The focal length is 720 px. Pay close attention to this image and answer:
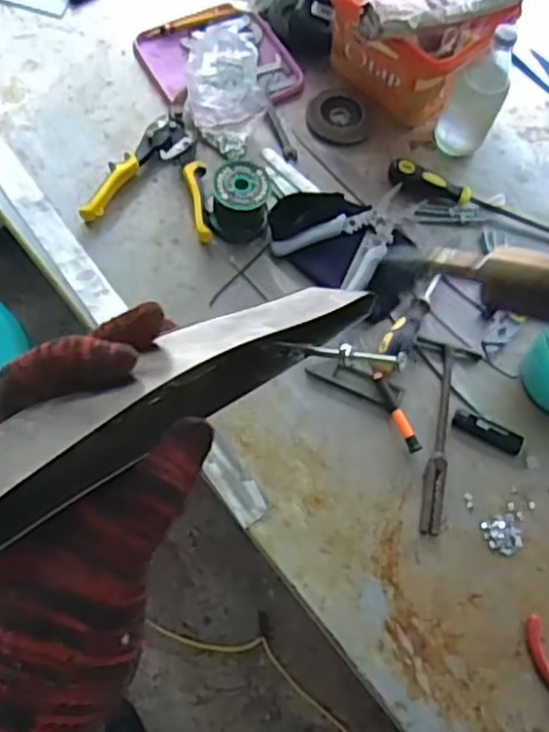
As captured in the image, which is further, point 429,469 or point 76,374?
point 429,469

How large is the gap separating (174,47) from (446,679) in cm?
85.8

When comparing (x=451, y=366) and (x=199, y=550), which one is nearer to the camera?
(x=451, y=366)

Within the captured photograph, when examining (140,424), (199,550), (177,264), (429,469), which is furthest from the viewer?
(199,550)

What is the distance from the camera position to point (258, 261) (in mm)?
868

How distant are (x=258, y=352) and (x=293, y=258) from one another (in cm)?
52.6

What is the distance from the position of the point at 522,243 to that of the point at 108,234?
51.5cm

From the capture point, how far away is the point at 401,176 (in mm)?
913

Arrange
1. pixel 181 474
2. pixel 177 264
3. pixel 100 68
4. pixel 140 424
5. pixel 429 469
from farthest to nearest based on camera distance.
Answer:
1. pixel 100 68
2. pixel 177 264
3. pixel 429 469
4. pixel 140 424
5. pixel 181 474

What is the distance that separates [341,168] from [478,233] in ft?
0.64

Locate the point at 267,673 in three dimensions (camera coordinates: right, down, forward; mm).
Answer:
(-13, 595, 1378)

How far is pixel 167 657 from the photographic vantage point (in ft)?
4.53

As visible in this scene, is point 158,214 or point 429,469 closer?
point 429,469

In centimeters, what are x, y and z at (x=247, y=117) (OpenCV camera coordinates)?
(-3.6, -32.2, 93.3)

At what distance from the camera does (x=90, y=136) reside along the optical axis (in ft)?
3.03

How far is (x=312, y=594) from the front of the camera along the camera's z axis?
0.71 m

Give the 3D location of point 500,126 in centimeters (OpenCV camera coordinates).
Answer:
(31.1, -32.8, 100.0)

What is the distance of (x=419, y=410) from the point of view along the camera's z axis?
0.81 meters

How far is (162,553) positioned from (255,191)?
0.89 meters

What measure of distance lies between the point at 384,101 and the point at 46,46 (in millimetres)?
469

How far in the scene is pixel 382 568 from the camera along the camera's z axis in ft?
2.40

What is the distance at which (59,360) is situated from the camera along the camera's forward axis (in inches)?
10.45

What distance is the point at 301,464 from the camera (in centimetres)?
77.3
